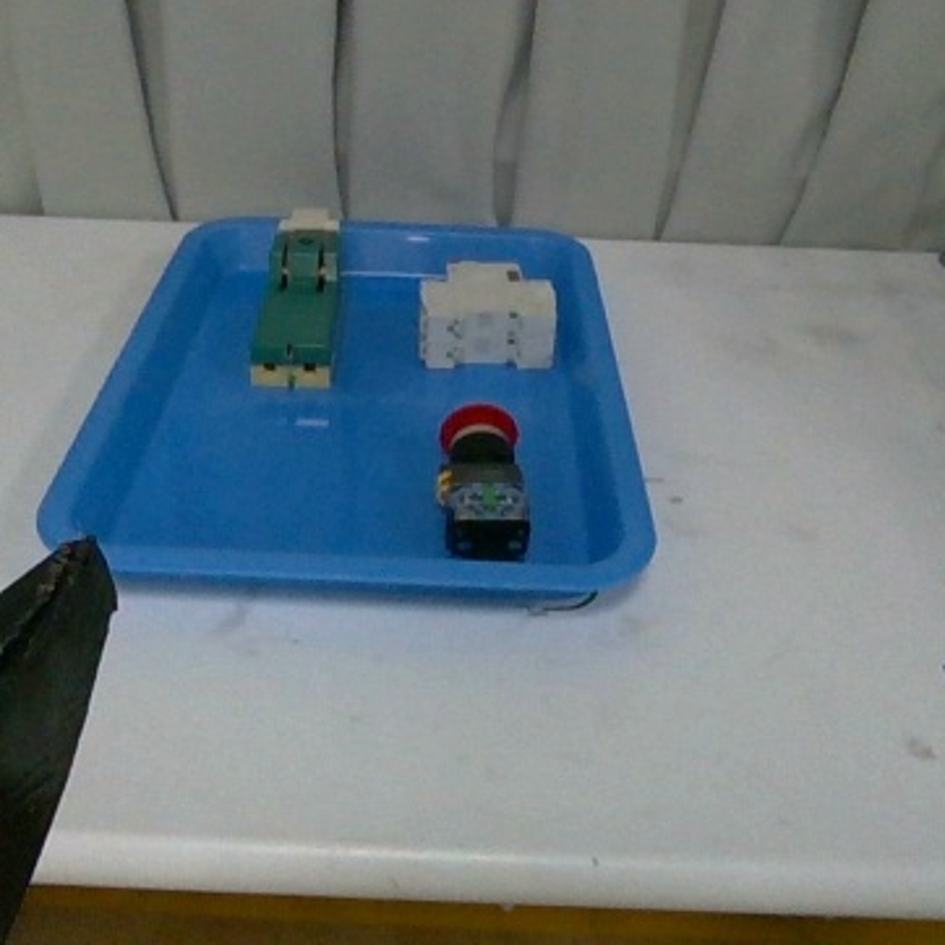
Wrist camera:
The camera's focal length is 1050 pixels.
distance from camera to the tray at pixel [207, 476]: 51.2 cm.
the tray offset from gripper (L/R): 11.2 cm left.
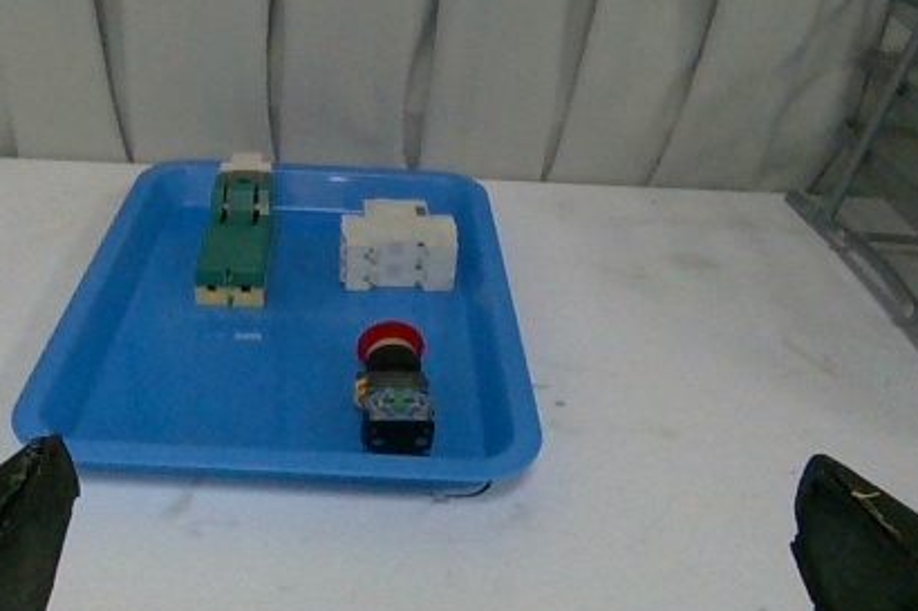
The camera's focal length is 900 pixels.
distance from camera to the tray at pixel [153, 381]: 51.3 cm.
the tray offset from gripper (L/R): 11.5 cm left.
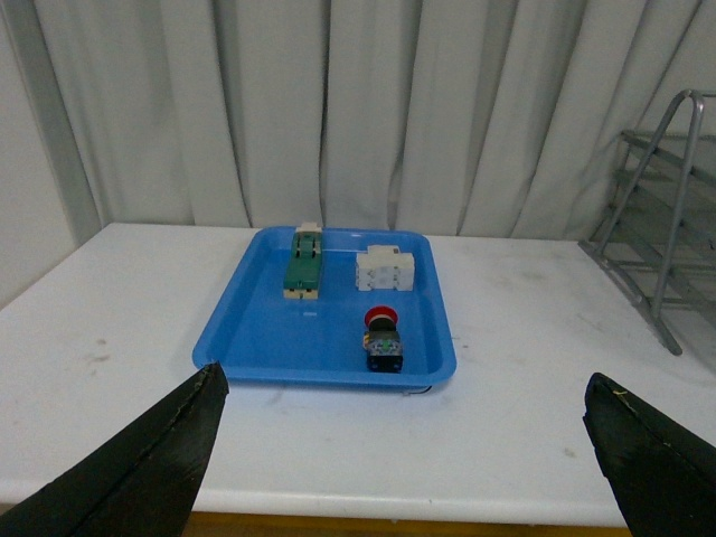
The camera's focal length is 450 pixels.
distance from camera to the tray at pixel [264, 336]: 51.4 cm.
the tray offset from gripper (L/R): 11.5 cm left.
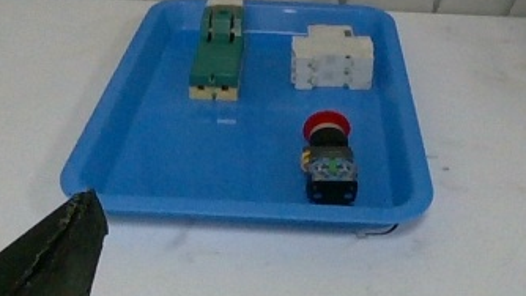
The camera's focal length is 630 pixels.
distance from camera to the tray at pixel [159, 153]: 51.3 cm.
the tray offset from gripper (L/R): 11.5 cm left.
